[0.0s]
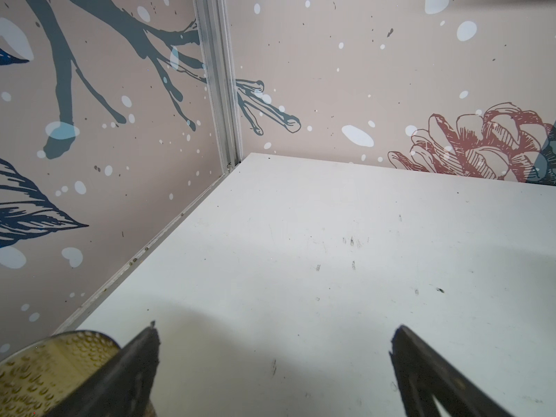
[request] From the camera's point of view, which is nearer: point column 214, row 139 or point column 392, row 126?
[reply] Point column 392, row 126
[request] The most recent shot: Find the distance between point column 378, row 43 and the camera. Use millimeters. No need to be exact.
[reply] Approx. 377 mm
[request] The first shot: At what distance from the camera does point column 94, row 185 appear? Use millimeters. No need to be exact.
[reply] Approx. 284 mm
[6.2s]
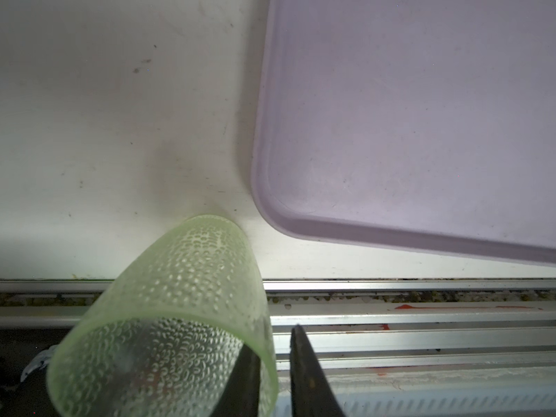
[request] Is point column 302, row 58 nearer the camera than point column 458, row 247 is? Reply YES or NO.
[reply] YES
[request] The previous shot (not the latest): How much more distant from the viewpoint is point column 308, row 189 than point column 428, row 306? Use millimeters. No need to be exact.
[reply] Approx. 170 mm
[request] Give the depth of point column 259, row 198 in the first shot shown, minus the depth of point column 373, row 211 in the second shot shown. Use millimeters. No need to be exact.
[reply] 239 mm
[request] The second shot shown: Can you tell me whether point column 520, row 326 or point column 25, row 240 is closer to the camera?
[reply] Point column 25, row 240
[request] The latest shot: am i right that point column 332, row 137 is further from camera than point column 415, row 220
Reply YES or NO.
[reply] NO
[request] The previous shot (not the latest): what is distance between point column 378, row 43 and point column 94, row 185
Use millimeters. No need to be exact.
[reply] Approx. 457 mm
